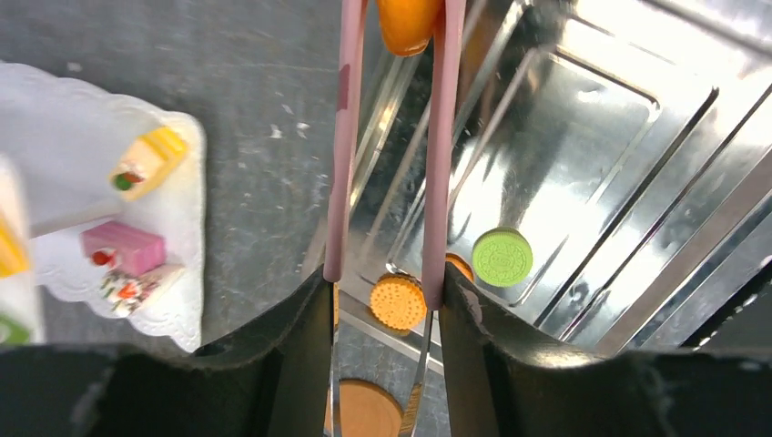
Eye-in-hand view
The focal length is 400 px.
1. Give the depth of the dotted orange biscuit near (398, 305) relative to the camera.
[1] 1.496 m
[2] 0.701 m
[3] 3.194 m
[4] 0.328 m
4
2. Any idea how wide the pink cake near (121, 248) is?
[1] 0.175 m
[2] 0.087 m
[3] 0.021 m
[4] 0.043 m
4
